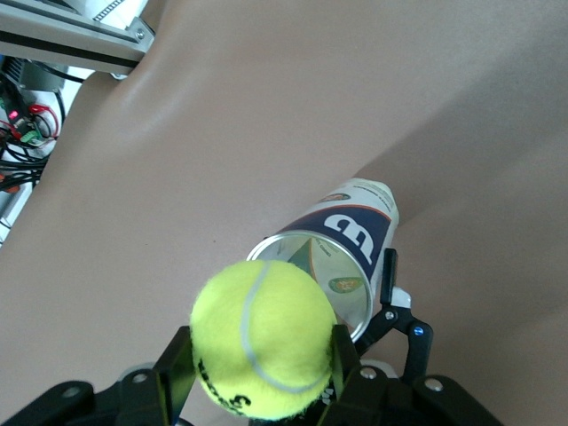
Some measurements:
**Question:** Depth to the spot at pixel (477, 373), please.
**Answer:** It's roughly 14.7 in from the lens.

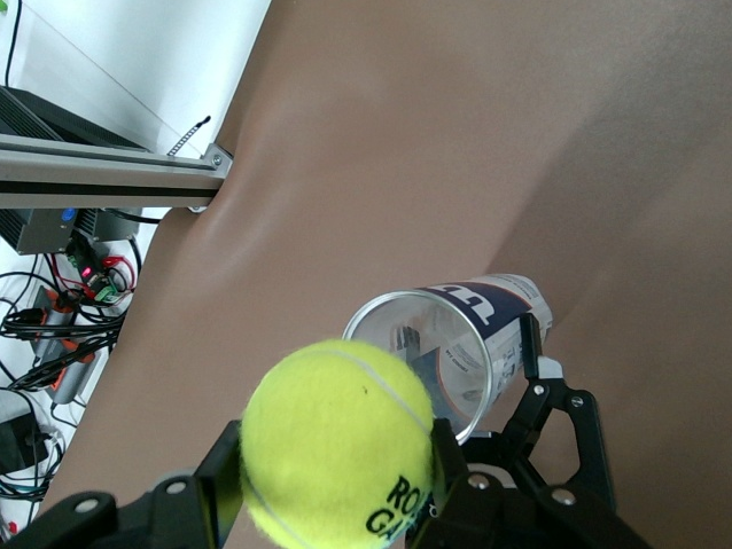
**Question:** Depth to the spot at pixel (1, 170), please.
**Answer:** It's roughly 11.5 in from the lens.

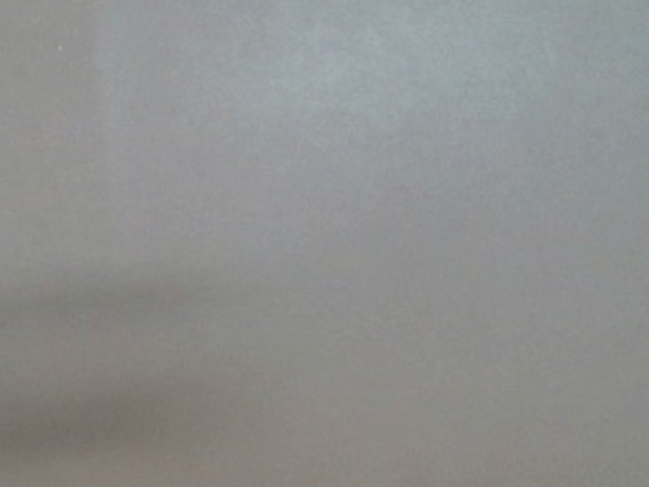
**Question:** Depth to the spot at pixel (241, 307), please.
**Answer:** It's roughly 24.2 in from the lens.

